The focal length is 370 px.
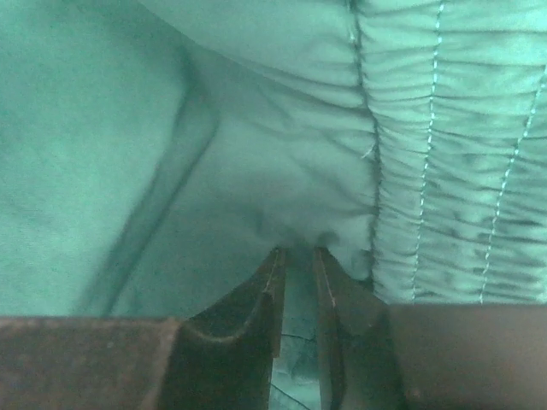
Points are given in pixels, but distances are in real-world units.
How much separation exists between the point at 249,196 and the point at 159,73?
5.2 cm

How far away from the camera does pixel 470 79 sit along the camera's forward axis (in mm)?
89

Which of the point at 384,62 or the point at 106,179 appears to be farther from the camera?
the point at 106,179

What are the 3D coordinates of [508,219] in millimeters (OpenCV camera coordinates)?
(71, 4, 105)

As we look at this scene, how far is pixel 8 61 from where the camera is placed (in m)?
0.111

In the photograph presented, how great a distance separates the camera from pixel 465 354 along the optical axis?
3.0 centimetres

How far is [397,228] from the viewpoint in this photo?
0.122 meters

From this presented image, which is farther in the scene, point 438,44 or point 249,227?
point 249,227

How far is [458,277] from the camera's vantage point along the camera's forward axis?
4.66 inches

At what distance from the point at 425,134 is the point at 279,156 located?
0.050 meters

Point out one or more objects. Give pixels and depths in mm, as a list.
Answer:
- teal cloth (197, 128): 138 mm

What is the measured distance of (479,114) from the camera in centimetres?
9.4

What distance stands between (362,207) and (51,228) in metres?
0.105

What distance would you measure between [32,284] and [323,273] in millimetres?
100

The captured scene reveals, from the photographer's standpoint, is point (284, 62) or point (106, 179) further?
point (106, 179)

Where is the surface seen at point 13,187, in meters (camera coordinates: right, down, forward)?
(-0.080, -0.005, 0.120)

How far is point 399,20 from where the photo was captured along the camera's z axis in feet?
0.293

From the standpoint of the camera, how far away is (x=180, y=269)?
157 mm
